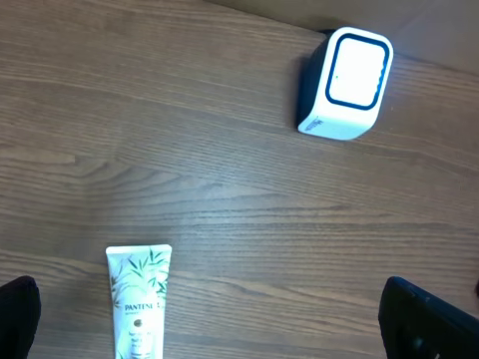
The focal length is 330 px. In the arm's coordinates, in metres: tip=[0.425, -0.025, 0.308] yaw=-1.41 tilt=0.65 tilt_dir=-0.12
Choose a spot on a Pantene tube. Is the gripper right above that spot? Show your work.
Pantene tube: pixel (137, 262)
Spot straight below the gripper: (150, 247)
Gap right in the picture ≈ -0.015 m
Gap up in the picture ≈ -0.018 m
Picture right, in the arm's axes = (cos(yaw), sin(yaw)) = (cos(-1.41), sin(-1.41)) = (0.160, -0.987)
Picture up, in the arm's axes = (-sin(yaw), cos(yaw)) = (0.987, 0.160)
Move = gap right * picture right + gap up * picture up = -0.015 * (0.160, -0.987) + (-0.018) * (0.987, 0.160) = (-0.020, 0.012) m
Target = tip + move = (0.425, -0.025) + (-0.020, 0.012) = (0.405, -0.013) m
Distance to move = sqrt((-0.020)^2 + 0.012^2) = 0.023 m
Lined up (within 0.02 m)? 0.023 >= 0.02, so no
